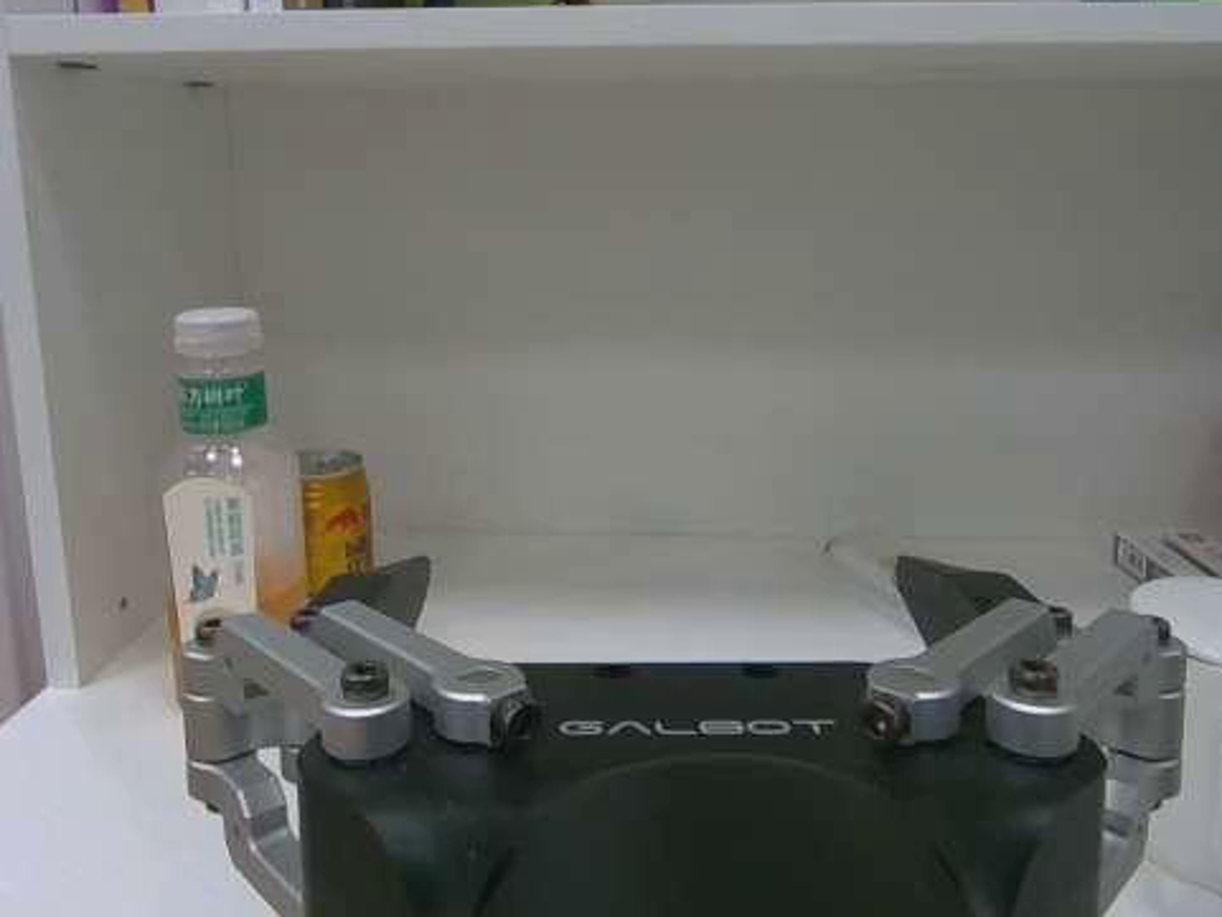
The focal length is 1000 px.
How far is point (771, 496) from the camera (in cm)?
73.6
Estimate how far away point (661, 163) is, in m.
0.695
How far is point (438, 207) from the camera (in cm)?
71.0
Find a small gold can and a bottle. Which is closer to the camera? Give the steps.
Small gold can: at (336, 496), depth ~ 60.8 cm
Bottle: at (235, 486), depth ~ 47.8 cm
Depths: 47.8 < 60.8
Answer: bottle
